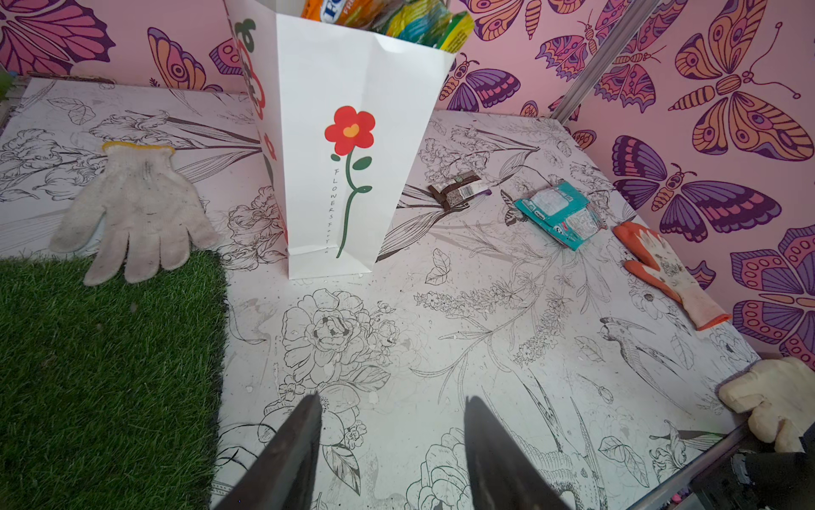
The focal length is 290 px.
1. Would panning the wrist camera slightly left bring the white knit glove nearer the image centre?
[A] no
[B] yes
B
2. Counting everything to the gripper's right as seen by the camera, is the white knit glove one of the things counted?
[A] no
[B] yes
A
